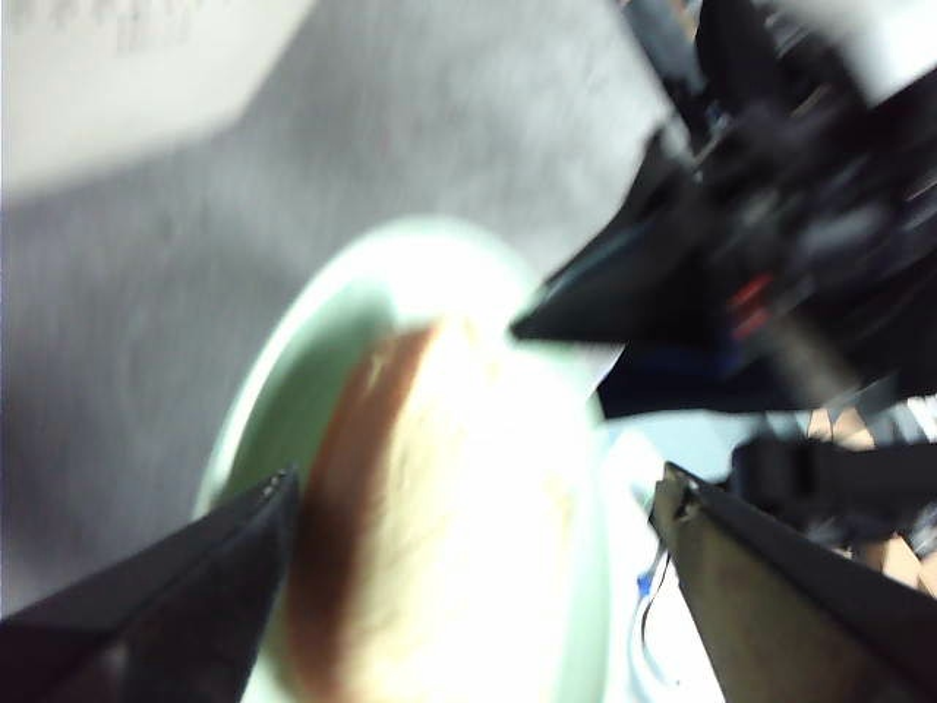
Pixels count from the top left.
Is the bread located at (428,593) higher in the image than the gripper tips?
no
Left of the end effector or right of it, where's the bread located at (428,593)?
left
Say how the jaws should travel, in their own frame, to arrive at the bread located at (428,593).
left 0.5 inches, down 1.0 inches and forward 0.3 inches
